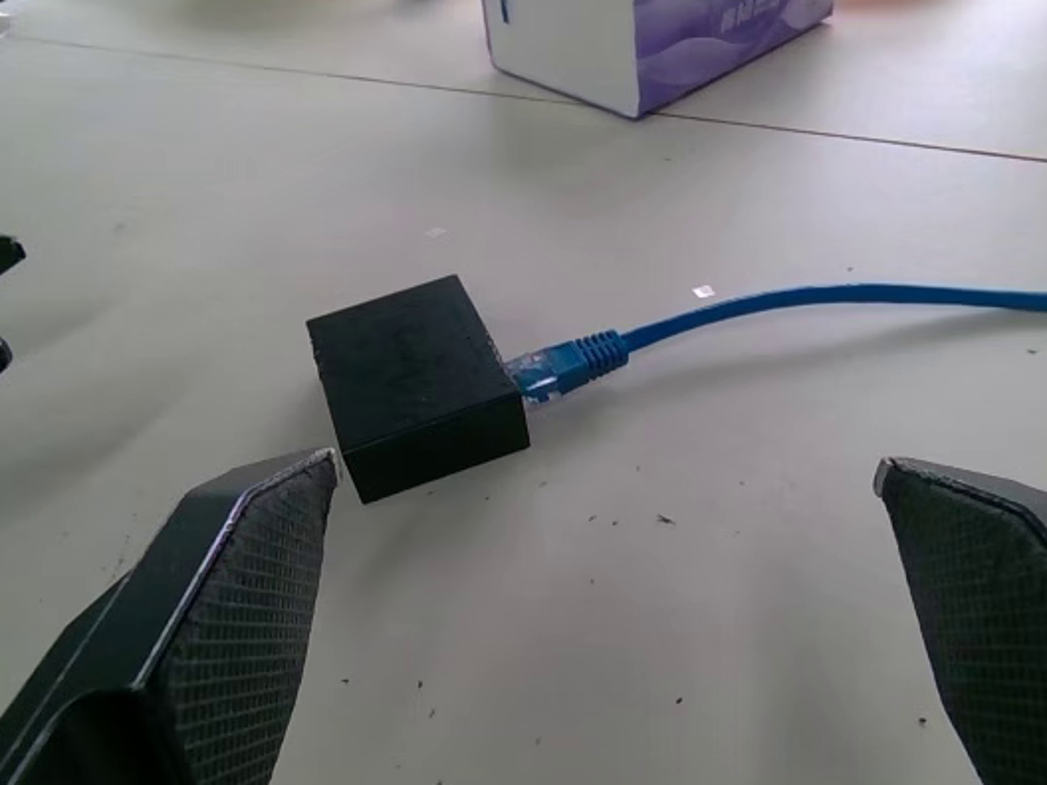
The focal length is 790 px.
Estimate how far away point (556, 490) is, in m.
0.175
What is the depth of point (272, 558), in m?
0.080
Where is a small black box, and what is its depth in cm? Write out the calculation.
Pixel: (423, 395)
Edges: (331, 414), (499, 358)
Apparent span = √((499 − 331)² + (414 − 358)²) = 177 px
Physical span ≈ 4.1 cm
Depth = focal length × physical span ÷ apparent span = 790 × 4.1 ÷ 177 = 18.3 cm
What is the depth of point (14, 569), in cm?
18.5
